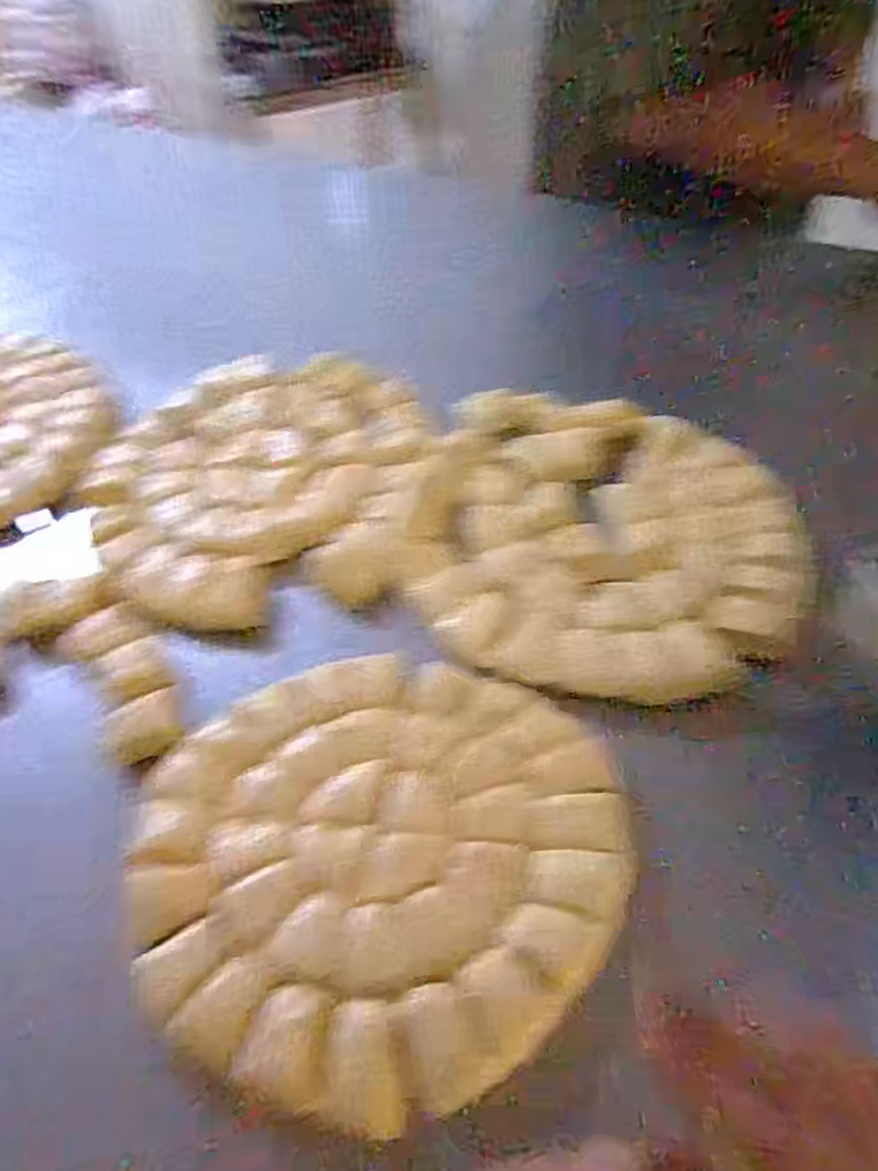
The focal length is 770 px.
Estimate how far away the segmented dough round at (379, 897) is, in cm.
44.7
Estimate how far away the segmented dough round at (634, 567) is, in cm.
59.8
